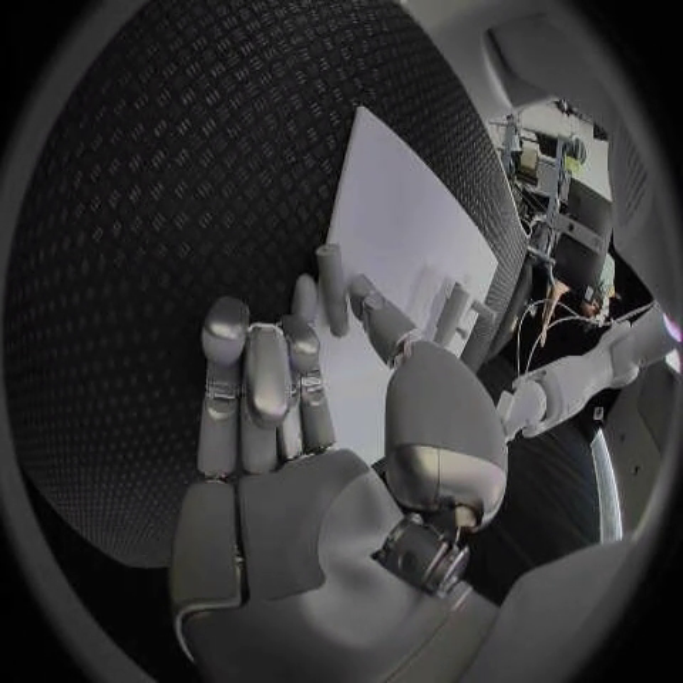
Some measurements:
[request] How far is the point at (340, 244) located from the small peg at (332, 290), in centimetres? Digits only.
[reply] 2.6
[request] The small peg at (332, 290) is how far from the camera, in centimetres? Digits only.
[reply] 12.3
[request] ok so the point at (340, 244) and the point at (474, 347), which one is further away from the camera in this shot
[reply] point at (474, 347)
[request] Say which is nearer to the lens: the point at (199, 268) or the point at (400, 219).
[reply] point at (199, 268)
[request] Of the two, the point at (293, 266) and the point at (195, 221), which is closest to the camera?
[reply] point at (195, 221)
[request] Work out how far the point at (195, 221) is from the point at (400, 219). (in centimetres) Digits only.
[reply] 14.0
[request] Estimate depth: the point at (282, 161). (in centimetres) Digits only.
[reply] 8.3
